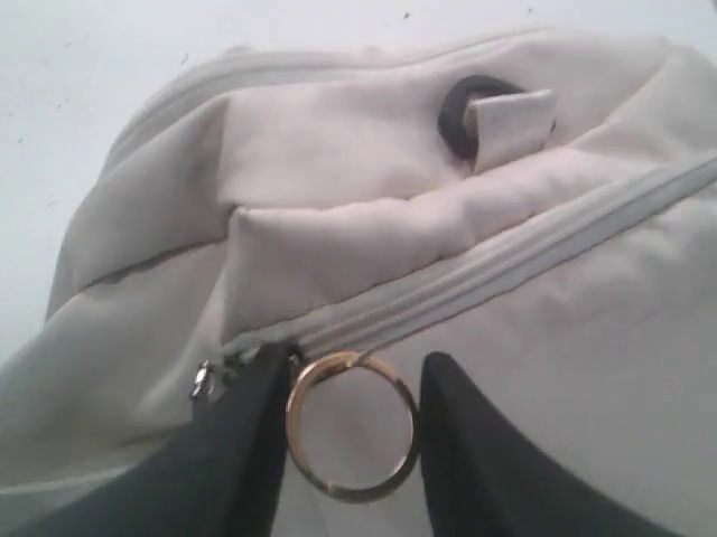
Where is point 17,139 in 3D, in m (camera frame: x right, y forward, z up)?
(-0.197, 0.323, 0.062)

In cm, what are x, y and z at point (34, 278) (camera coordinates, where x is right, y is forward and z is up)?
(-17.4, 30.0, -1.7)

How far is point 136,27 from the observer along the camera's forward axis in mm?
357

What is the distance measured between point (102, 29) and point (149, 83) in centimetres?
4.9

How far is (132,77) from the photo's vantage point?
344 millimetres

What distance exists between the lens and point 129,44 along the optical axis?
35.2 cm

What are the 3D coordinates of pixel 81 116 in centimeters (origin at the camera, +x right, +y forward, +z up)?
(-16.5, 33.2, 7.7)

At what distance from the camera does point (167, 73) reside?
13.72 inches

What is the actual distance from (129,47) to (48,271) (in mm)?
149

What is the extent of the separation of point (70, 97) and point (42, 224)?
0.081m

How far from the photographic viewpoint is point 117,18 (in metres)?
0.357

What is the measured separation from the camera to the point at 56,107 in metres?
0.333

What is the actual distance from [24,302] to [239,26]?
0.710 ft

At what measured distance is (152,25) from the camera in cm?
36.0

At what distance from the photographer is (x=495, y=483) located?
0.065 meters

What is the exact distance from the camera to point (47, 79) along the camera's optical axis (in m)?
0.337
